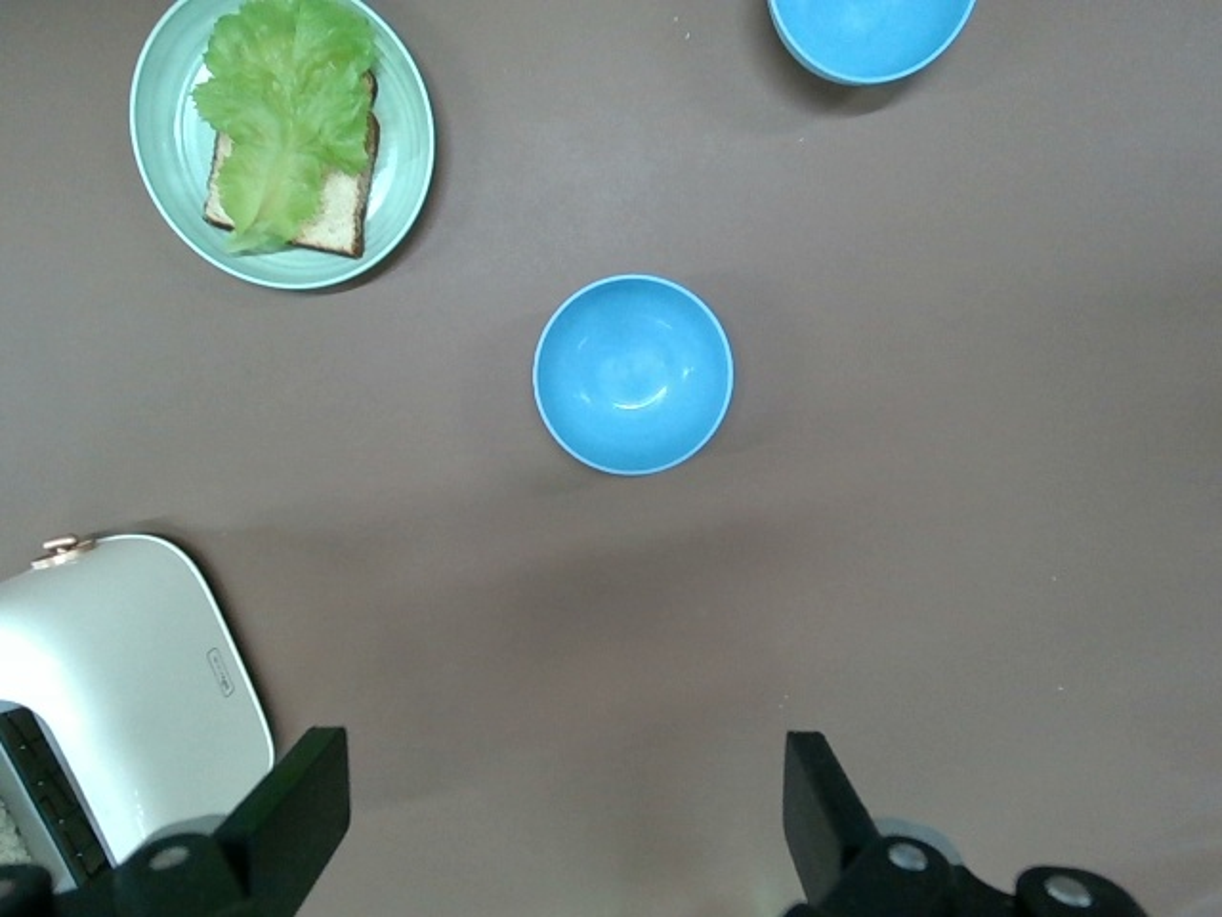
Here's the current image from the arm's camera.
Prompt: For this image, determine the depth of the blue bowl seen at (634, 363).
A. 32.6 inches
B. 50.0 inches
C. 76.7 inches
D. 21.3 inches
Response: D

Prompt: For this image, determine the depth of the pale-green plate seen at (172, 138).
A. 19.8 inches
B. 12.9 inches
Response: A

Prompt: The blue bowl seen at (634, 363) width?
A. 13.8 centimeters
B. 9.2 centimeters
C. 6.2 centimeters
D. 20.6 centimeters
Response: A

